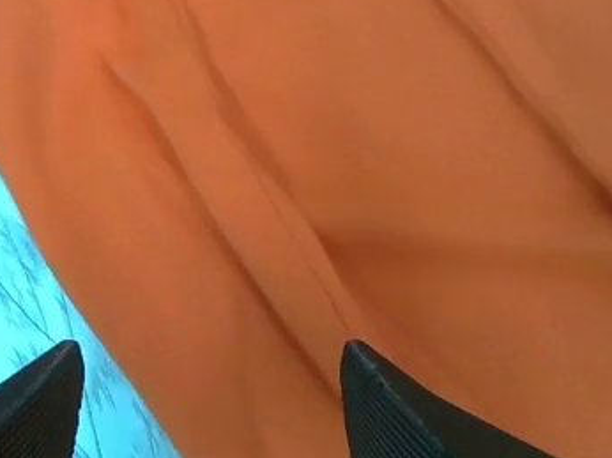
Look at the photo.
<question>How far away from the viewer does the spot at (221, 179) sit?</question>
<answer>about 23.1 centimeters</answer>
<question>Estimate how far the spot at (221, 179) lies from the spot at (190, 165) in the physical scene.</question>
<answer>about 1.2 centimeters</answer>
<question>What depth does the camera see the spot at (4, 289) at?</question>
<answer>about 23.9 centimeters</answer>
